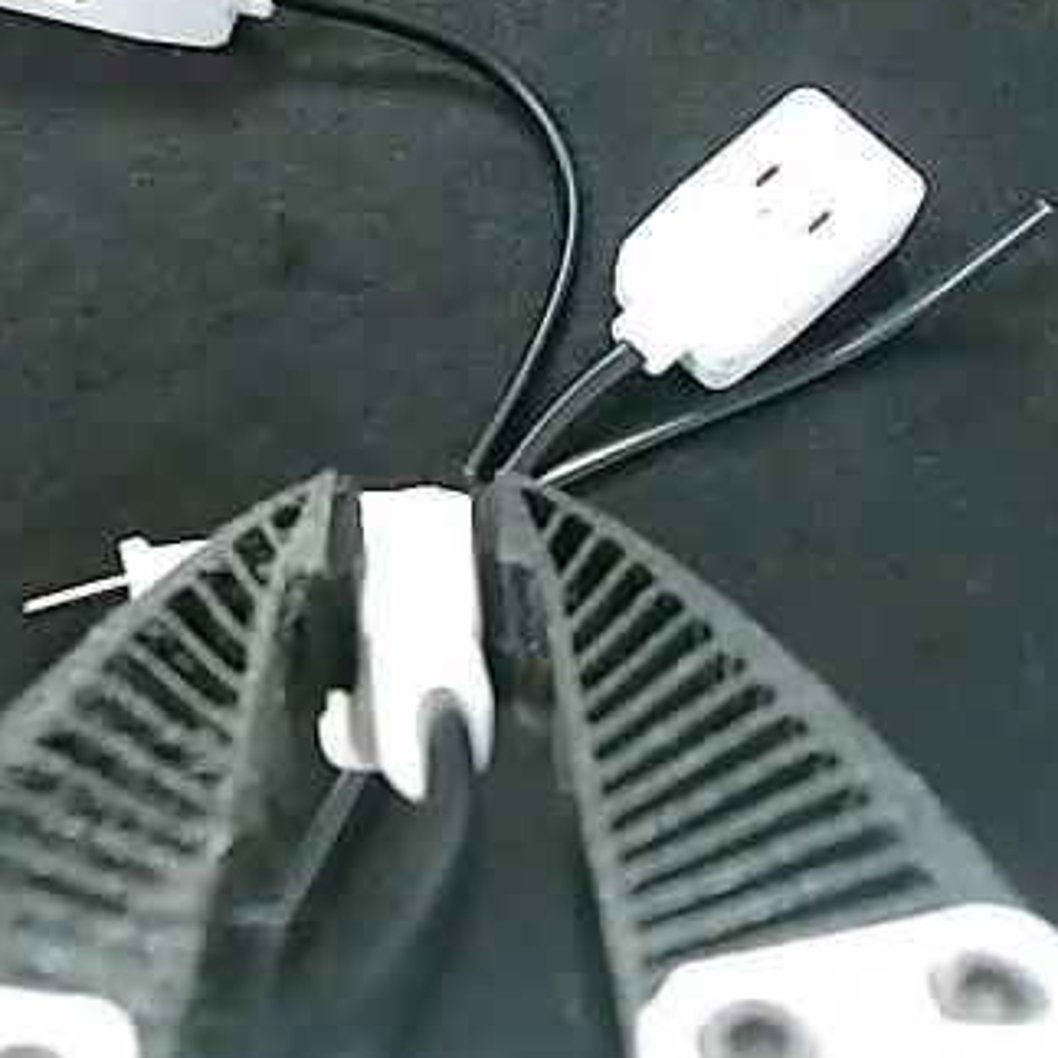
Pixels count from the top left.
What would you say the width of the white plug located at (x=784, y=221) is? Use a full sentence. Answer: The real width of the white plug located at (x=784, y=221) is roughly 3.2 cm.
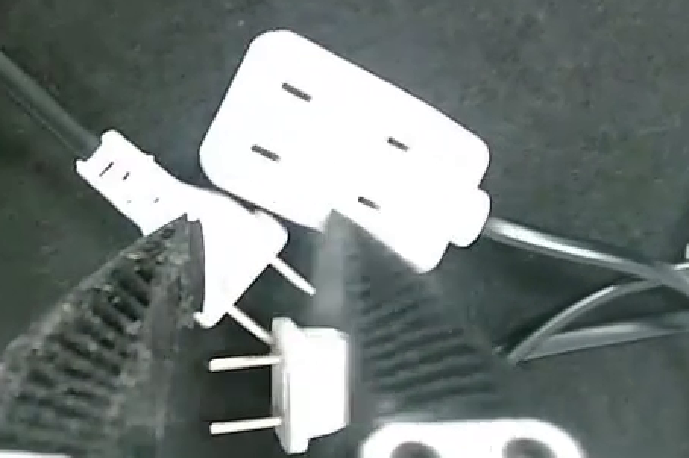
What would you say the width of the white rectangular socket block located at (x=311, y=138) is? Use a full sentence. Answer: The real width of the white rectangular socket block located at (x=311, y=138) is roughly 2.9 cm.
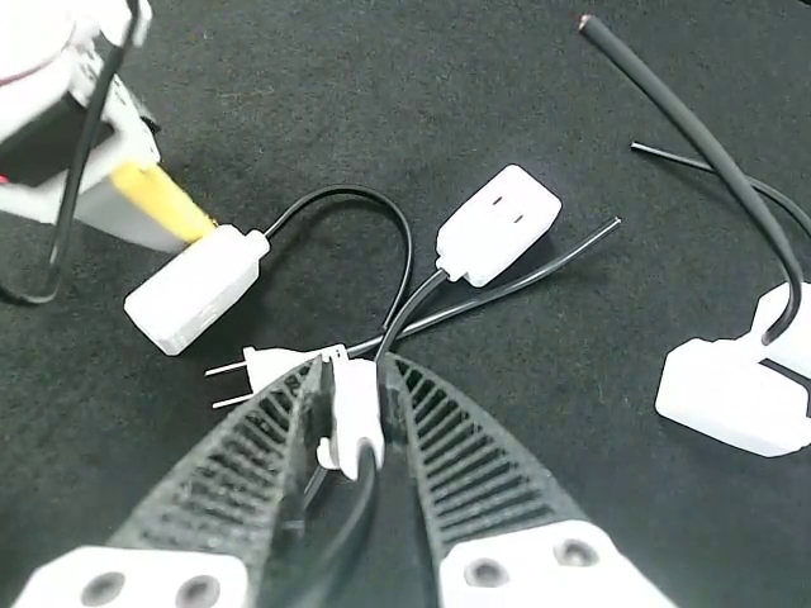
What would you say the width of the plug located at (x=499, y=222) is? Use a full sentence. Answer: The real width of the plug located at (x=499, y=222) is roughly 3.2 cm.
